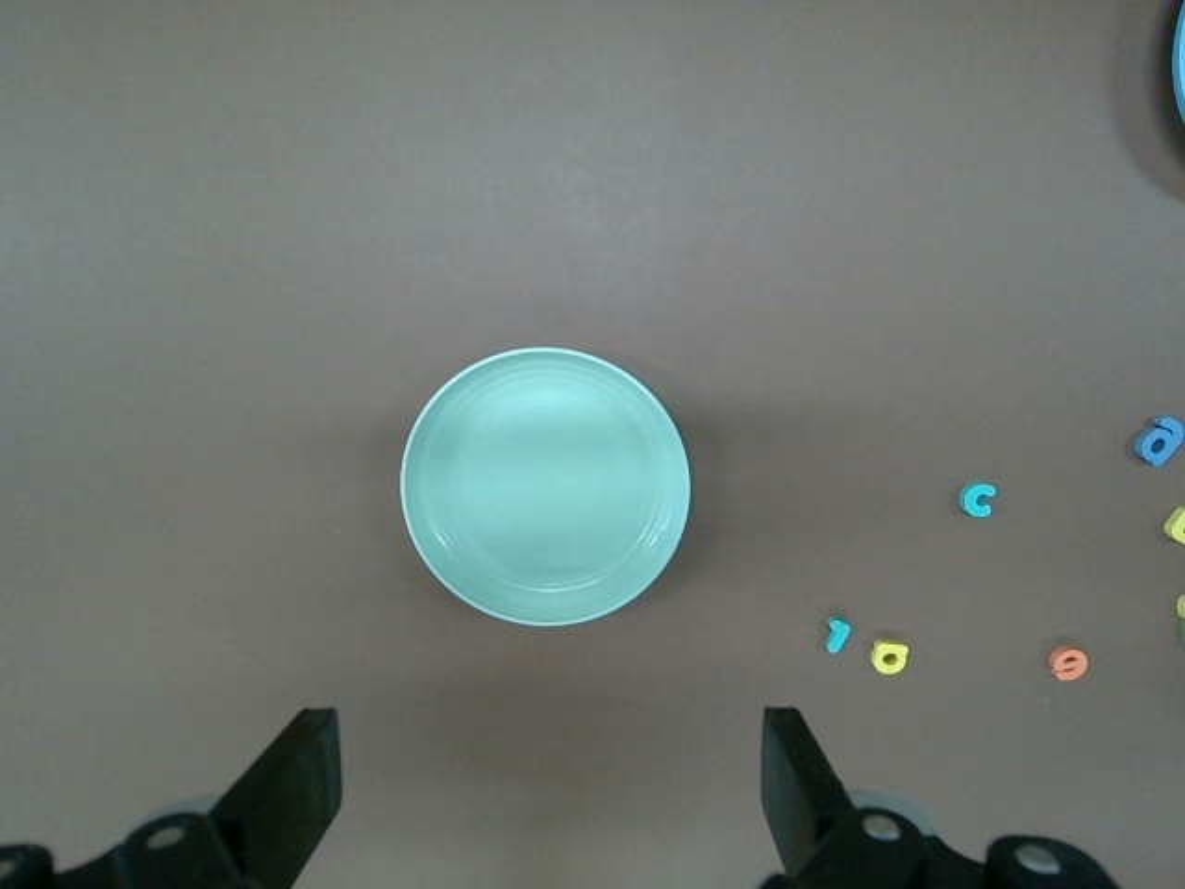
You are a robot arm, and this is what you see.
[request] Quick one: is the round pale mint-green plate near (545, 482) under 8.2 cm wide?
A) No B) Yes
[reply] A
